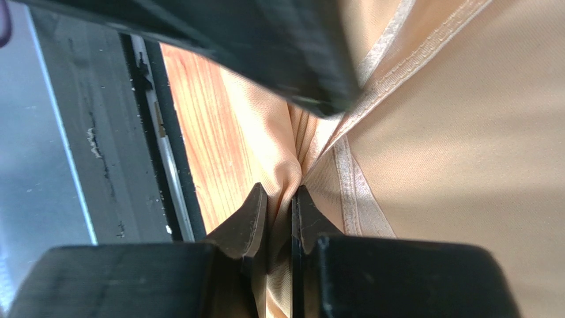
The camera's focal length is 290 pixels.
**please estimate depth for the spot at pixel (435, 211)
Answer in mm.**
Around 125 millimeters

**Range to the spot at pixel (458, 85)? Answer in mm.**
Around 111 millimeters

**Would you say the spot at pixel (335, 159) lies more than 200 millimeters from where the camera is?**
No

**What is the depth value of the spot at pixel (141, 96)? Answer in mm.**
Around 220 millimeters

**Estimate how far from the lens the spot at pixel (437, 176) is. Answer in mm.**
Around 122 millimeters

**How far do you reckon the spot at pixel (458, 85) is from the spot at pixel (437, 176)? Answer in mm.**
Around 39 millimeters

